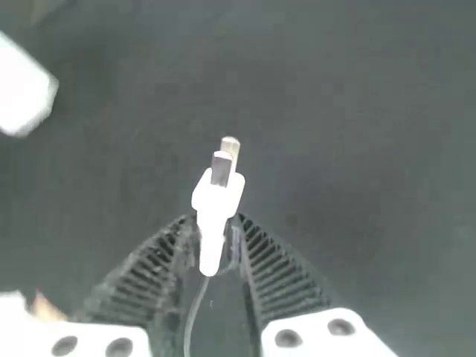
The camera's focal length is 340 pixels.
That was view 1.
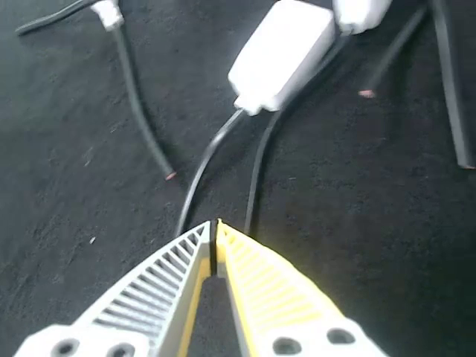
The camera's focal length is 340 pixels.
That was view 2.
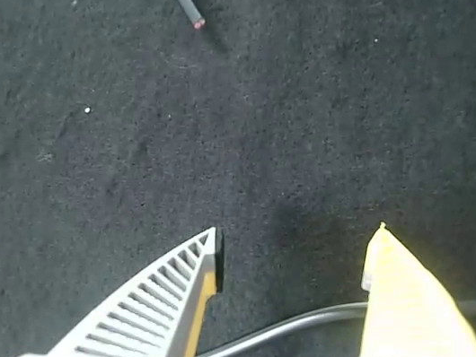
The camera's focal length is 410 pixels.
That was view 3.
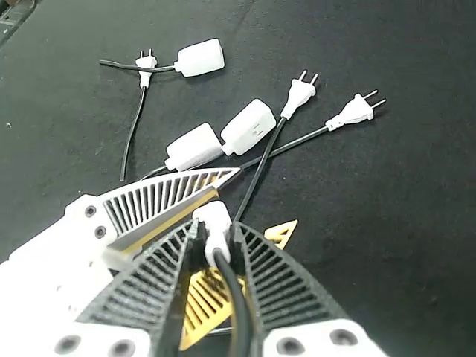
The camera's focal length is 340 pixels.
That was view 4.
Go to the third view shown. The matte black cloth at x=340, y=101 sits 14 cm from the camera.
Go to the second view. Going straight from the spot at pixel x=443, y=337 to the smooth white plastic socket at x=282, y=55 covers 13 cm.
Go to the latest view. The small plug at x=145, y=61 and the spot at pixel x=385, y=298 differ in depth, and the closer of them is the spot at pixel x=385, y=298.
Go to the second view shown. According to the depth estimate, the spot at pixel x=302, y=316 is 8 cm from the camera.
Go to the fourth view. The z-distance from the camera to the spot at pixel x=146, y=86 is 38 cm.
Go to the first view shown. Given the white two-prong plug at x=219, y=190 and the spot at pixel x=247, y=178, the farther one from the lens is the spot at pixel x=247, y=178.
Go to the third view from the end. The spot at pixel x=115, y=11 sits 22 cm from the camera.
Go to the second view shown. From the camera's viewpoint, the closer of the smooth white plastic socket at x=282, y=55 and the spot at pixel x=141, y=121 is the smooth white plastic socket at x=282, y=55.
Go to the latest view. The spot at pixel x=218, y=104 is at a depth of 34 cm.
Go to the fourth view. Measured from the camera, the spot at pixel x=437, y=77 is 28 cm away.
